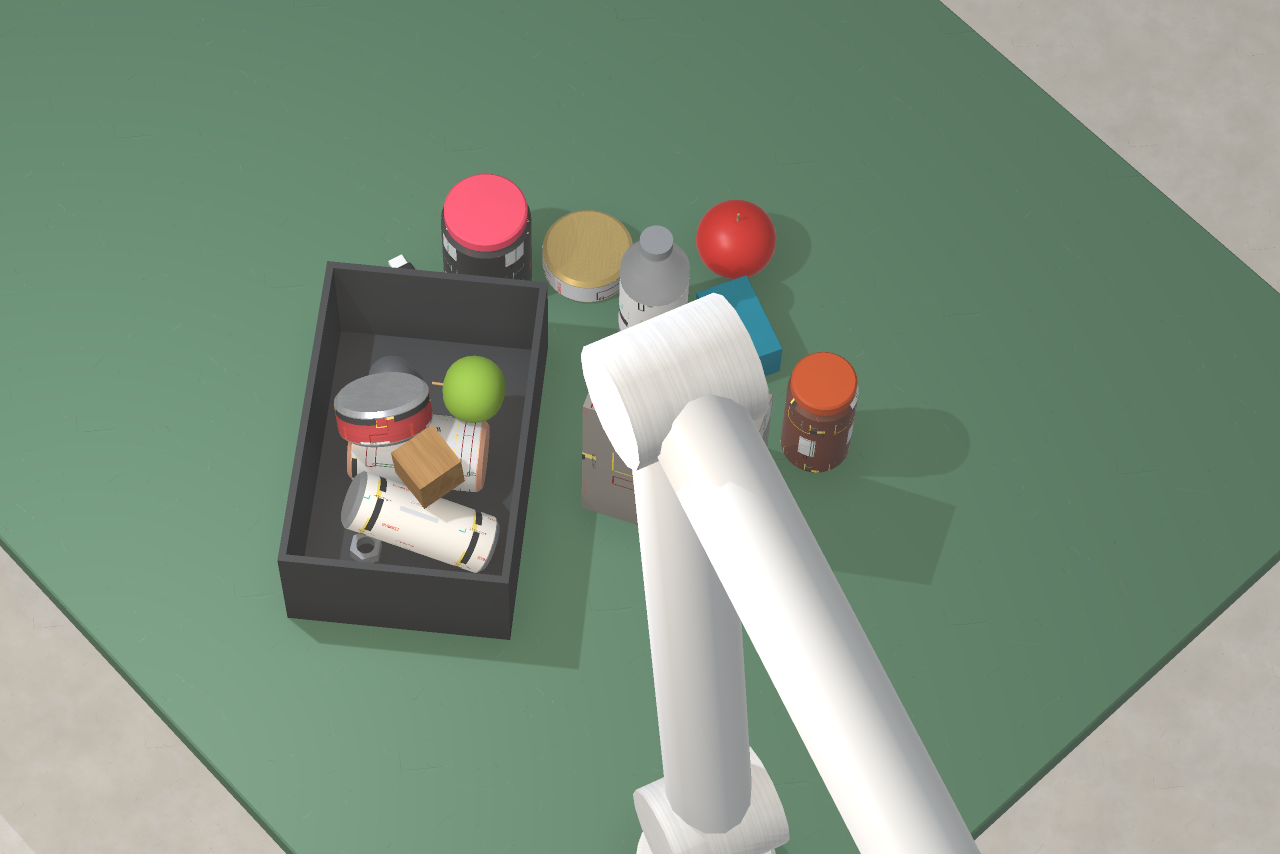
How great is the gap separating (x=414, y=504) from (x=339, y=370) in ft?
0.68

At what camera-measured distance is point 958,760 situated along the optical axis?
290.4cm

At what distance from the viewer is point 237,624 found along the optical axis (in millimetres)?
2949

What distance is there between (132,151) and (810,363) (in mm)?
711

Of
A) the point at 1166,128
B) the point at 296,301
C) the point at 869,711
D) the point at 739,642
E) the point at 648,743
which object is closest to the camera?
the point at 869,711

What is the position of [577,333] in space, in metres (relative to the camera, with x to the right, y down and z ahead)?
(-0.058, -0.087, 3.094)

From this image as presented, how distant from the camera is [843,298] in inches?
122.72

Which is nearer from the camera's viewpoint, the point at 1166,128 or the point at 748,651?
the point at 748,651

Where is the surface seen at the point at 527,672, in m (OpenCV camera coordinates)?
(-0.100, 0.218, 2.934)

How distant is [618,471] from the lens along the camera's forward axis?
292.1 cm

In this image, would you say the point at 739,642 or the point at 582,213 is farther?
the point at 582,213

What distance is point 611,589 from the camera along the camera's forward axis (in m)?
2.97

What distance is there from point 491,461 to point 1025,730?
0.54 meters

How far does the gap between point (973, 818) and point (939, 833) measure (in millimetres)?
765

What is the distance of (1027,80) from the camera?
323.5 centimetres

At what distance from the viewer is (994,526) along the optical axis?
3.01 m

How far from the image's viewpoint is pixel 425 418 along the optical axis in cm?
292.3
